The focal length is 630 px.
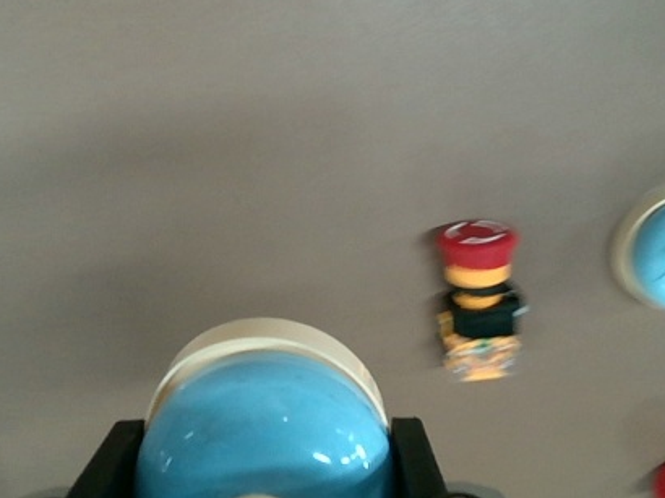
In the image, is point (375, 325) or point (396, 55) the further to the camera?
point (375, 325)

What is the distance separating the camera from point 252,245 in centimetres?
32.7

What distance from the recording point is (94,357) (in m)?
0.34

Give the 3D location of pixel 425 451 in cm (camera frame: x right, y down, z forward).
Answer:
(2.0, 4.4, 14.0)

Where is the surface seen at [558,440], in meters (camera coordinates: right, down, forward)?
(0.130, 0.110, 0.373)

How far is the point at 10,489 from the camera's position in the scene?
1.183 feet

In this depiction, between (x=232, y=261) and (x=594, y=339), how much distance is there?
0.669 feet

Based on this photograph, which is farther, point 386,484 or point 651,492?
point 651,492

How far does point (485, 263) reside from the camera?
30.5 cm

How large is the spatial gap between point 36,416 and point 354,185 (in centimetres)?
21.9

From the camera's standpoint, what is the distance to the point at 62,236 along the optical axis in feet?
1.05

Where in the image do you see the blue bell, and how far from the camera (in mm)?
[265,450], 127 mm

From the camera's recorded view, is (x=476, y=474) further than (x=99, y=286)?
Yes

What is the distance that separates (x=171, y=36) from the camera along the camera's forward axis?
294 mm

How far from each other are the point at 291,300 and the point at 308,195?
5.8 cm

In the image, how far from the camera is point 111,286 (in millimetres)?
329

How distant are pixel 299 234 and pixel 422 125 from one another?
84 millimetres

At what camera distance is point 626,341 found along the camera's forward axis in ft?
1.17
